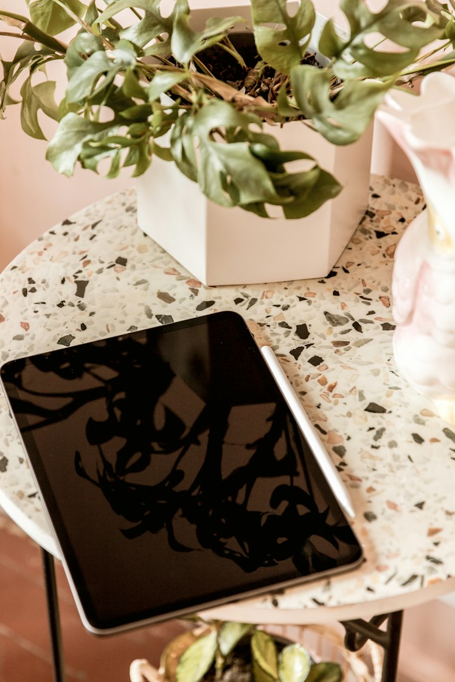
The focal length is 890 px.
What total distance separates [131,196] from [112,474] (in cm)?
34

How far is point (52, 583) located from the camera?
0.81 meters

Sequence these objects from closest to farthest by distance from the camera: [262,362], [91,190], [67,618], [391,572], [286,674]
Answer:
[391,572], [262,362], [286,674], [91,190], [67,618]

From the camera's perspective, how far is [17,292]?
29.5 inches

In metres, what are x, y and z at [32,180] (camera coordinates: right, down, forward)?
(-0.28, -0.23, 1.25)

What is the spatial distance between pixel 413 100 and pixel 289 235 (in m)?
0.18

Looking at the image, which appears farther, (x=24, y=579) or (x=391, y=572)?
(x=24, y=579)

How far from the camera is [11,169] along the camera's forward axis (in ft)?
4.16

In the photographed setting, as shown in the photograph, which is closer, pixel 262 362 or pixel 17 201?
pixel 262 362

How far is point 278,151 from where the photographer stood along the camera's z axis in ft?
1.69

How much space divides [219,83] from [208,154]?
114mm

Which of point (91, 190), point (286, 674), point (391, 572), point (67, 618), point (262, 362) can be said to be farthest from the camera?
point (67, 618)

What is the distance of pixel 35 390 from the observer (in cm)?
66

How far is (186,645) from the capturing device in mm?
1114

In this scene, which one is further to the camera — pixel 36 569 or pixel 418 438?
pixel 36 569

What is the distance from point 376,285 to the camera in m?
0.75

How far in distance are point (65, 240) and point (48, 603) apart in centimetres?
34

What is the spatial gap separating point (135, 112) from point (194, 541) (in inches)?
10.7

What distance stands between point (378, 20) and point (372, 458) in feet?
0.93

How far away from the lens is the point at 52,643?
86cm

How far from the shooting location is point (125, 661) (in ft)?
4.68

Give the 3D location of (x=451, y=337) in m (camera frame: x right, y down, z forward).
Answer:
(0.15, 0.00, 0.58)

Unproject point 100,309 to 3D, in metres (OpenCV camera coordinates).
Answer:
(-0.11, -0.03, 0.74)
